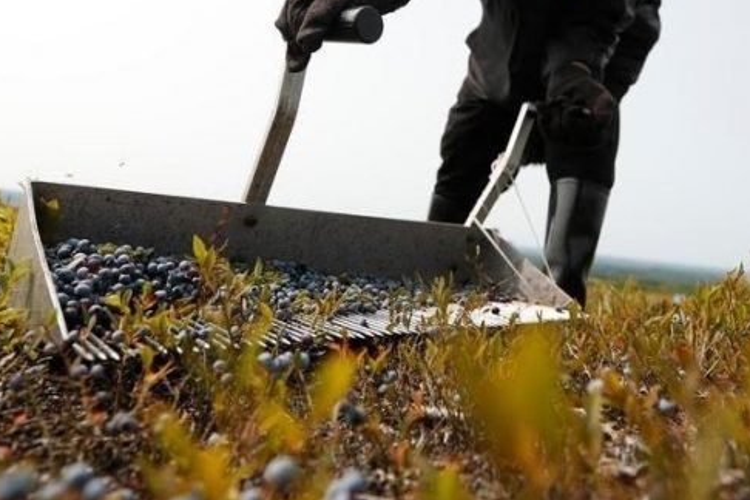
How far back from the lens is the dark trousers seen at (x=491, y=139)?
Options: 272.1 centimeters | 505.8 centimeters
272.1 centimeters

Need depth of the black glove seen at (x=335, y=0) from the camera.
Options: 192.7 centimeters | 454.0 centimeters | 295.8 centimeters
192.7 centimeters

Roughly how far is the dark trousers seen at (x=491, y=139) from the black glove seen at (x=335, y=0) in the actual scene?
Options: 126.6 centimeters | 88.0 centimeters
88.0 centimeters

